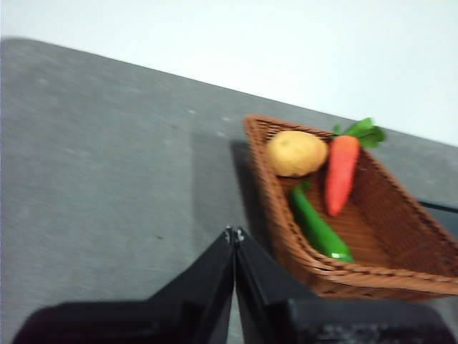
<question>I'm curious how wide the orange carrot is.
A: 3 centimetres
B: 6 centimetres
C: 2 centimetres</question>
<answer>A</answer>
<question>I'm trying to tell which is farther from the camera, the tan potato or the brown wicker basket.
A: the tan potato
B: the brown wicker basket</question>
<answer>A</answer>
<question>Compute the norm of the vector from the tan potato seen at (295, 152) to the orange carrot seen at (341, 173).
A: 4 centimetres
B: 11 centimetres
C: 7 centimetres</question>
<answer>C</answer>
